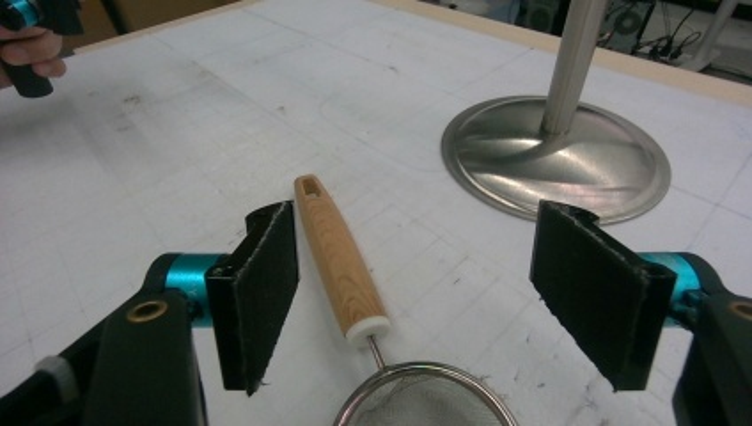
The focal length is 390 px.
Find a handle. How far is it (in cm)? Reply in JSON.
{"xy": [343, 270], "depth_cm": 18.1}
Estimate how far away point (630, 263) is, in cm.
6.8
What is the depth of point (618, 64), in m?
0.358
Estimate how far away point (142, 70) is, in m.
0.421
